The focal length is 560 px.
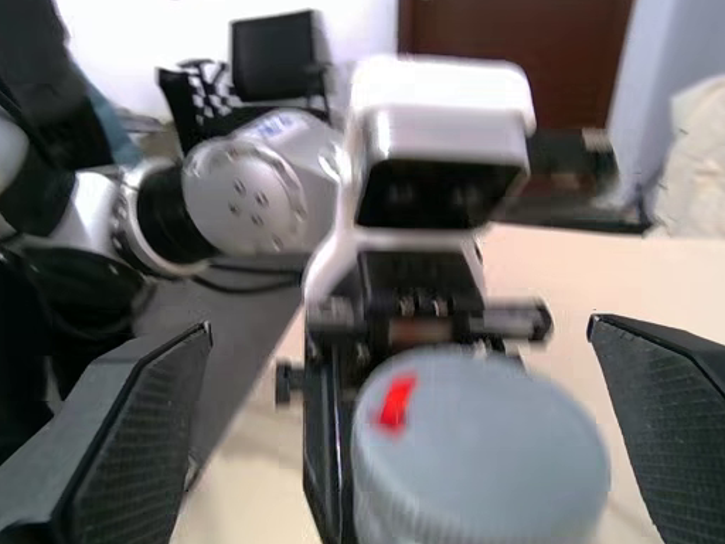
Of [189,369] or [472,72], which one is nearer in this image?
[189,369]

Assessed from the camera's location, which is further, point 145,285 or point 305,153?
point 145,285

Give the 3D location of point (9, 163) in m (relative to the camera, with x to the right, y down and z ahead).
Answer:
(-0.178, -0.055, 0.283)

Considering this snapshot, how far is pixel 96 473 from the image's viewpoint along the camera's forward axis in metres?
0.060

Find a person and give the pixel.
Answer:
(36, 44)

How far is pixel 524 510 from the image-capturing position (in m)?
0.087

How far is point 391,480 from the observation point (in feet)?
0.287

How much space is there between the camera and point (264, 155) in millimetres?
255

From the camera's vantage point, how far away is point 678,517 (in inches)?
2.98

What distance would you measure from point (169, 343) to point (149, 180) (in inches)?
9.24

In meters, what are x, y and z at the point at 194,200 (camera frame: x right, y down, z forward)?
(-0.081, -0.035, 0.273)

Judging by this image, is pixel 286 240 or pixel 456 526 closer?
pixel 456 526

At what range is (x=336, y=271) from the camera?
18.2cm

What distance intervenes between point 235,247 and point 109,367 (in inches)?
8.45

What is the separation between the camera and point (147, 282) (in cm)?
33.9

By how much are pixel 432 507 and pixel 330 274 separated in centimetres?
10.9

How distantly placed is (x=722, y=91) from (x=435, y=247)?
125.9 centimetres

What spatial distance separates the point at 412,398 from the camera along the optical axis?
0.102m
